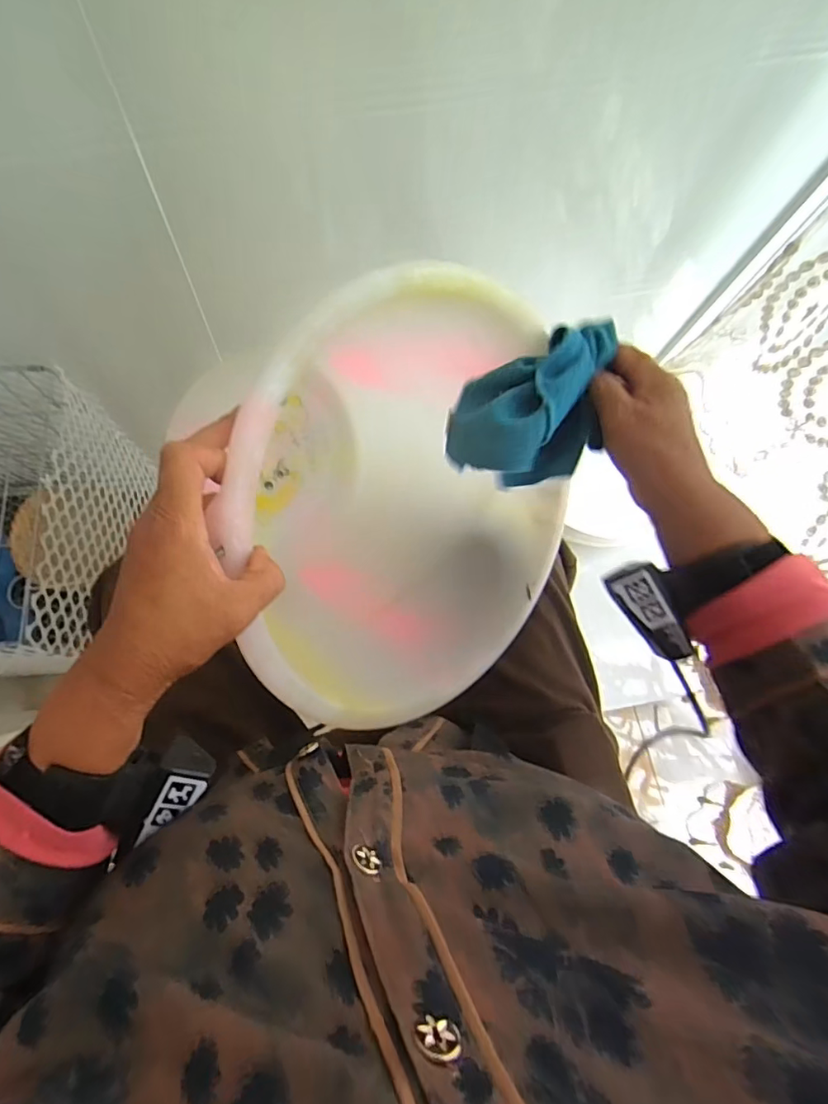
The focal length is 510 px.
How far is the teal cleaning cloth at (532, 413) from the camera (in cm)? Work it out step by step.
Edges: (445, 452), (618, 346)
Actual size ≈ 15.5 cm
Size in pixels = √((618 − 445)² + (452 − 346)²) = 203 px
Depth = focal length × actual size ÷ size in pixels = 510 × 15.5 ÷ 203 = 38.9 cm
